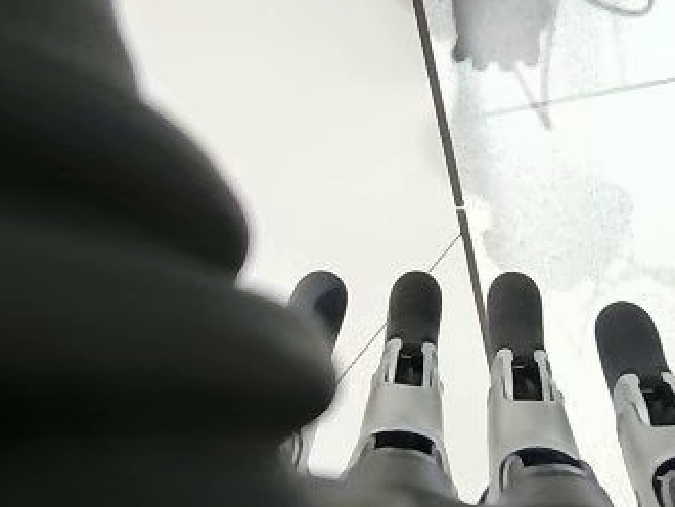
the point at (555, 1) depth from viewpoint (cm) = 55.1
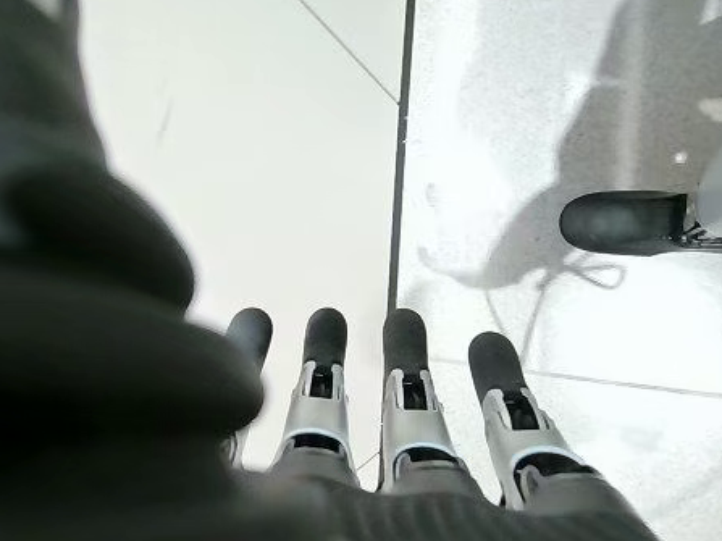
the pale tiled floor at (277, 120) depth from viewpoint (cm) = 35.3
